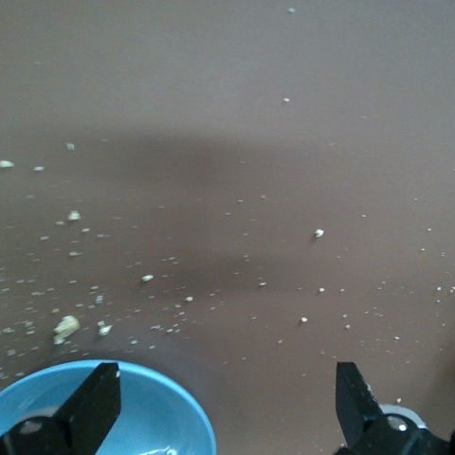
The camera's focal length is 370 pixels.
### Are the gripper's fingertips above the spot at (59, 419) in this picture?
Yes

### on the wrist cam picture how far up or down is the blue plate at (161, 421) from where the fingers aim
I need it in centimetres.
11.5 down

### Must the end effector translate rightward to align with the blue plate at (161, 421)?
No

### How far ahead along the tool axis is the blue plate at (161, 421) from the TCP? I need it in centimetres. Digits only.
14.2

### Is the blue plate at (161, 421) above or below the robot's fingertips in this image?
Below

